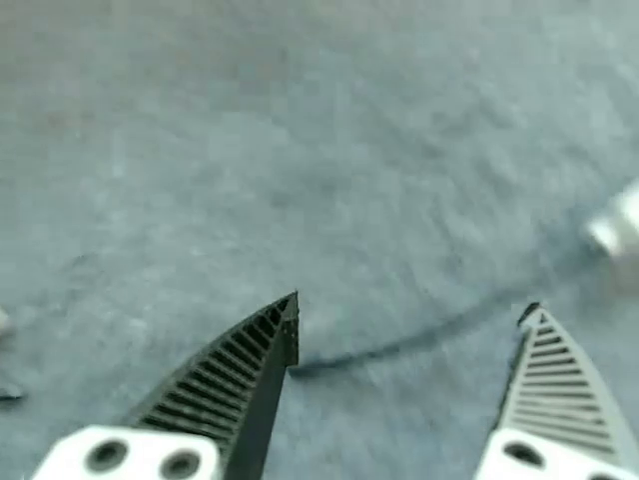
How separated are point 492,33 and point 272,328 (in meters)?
0.196

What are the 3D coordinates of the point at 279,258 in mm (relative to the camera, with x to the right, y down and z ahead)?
(-18, 9, 200)

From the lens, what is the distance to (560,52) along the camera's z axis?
0.706 ft

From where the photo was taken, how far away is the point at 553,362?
0.099 m

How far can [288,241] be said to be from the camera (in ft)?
0.664

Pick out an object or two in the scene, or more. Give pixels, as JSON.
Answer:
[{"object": "thin black cord", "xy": [399, 345]}]

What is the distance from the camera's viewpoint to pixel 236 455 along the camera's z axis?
0.080 m

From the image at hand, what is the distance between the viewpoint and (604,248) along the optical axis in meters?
0.176

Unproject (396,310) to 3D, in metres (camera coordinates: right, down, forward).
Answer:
(0.032, 0.029, 0.182)

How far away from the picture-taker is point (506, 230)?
7.30 inches

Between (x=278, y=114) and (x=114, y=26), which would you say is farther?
(x=114, y=26)

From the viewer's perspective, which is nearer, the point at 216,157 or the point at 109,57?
the point at 216,157

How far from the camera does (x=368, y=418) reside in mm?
168

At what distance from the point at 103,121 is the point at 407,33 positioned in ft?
0.567

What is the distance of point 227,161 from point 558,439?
0.186 m

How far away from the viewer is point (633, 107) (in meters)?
0.196

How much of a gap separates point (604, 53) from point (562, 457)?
0.206 metres
